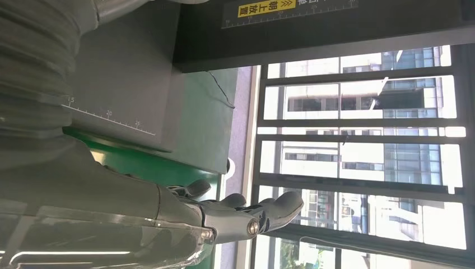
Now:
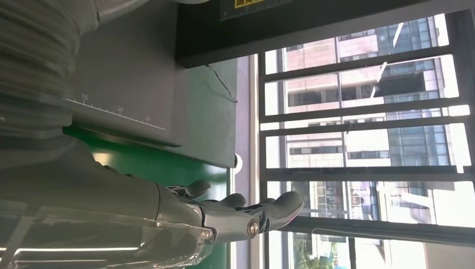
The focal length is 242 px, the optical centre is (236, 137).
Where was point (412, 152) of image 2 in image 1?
[406, 167]
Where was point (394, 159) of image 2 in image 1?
[388, 173]
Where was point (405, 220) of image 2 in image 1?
[393, 234]
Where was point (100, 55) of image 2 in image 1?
[92, 56]
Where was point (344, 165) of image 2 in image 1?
[338, 175]
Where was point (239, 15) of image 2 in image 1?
[241, 25]
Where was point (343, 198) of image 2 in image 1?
[334, 207]
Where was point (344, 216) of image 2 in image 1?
[334, 225]
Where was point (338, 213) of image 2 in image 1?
[327, 222]
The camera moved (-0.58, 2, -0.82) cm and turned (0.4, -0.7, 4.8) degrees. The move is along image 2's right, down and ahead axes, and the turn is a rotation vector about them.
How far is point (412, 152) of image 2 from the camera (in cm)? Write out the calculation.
Match in image 1: (406, 167)
Lens distortion: small
With the camera's turn undone = (406, 167) rotated by (-0.4, 0.7, -4.8) degrees = (413, 154)
Disparity in y = 154 - 152 = 2 px, too small to triangulate
Estimated depth ≈ 140.7 cm
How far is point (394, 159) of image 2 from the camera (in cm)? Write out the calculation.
Match in image 1: (388, 173)
Lens distortion: small
With the camera's turn undone = (388, 173) rotated by (-0.4, 0.7, -4.8) degrees = (395, 162)
Disparity in y = 162 - 159 = 3 px, too small to triangulate
Estimated depth ≈ 143.4 cm
